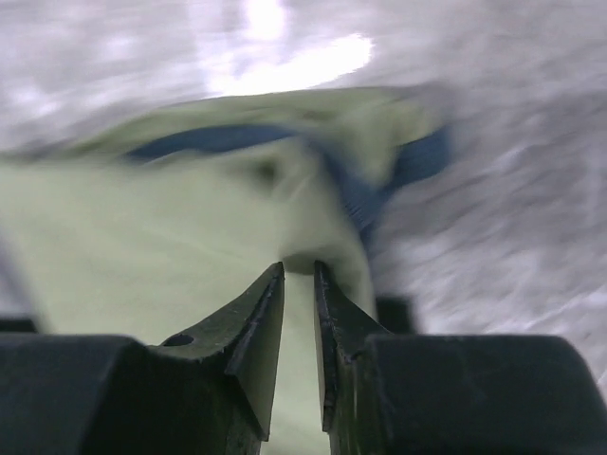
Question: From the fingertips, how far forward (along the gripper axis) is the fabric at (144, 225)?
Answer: 3.1 centimeters

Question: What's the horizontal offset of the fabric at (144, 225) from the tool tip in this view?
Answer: 7.4 centimeters to the left

